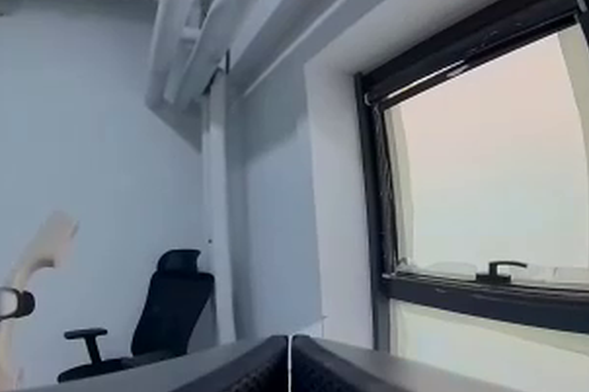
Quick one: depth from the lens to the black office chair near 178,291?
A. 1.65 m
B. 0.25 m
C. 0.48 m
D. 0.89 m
A.
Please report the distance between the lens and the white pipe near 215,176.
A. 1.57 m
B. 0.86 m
A.
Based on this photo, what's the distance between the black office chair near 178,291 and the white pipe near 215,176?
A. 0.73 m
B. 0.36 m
A.
